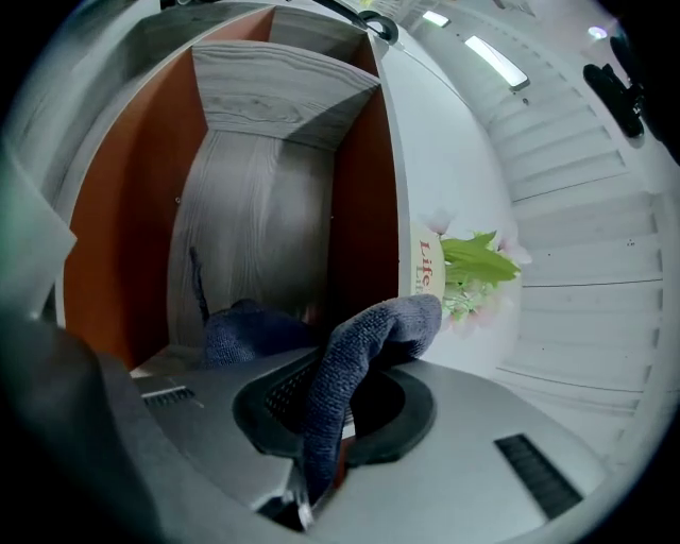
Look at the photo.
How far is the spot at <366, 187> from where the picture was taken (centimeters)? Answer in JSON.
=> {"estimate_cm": 13.7}
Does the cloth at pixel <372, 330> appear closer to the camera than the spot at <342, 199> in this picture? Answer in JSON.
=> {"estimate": true}
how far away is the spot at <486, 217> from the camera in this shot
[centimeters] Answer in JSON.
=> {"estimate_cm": 46.8}
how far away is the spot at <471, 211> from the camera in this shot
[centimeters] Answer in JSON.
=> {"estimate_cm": 42.8}
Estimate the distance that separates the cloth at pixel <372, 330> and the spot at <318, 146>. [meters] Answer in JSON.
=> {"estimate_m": 0.271}
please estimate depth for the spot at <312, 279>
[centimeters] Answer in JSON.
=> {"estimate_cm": 21.0}
